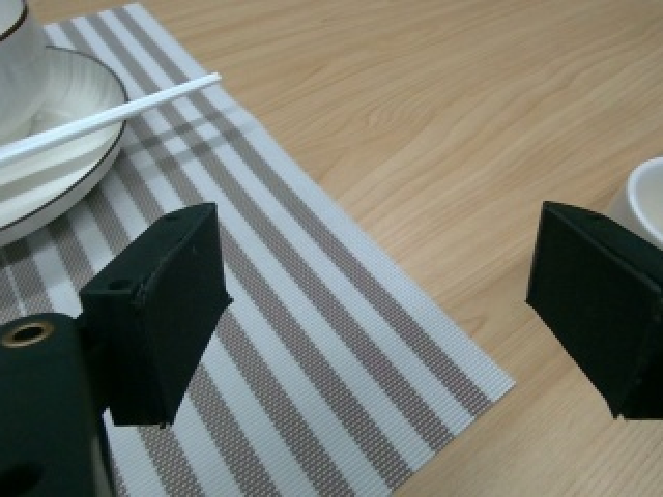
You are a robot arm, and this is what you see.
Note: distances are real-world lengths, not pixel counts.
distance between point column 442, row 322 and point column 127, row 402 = 16.2 cm.
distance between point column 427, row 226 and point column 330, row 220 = 5.5 cm.
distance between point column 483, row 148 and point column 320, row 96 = 12.3 cm.
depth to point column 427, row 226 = 25.1 cm.
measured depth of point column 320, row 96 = 32.9 cm.
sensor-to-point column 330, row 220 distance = 25.3 cm.
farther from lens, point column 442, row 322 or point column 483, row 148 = Point column 483, row 148.
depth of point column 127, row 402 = 7.7 cm.
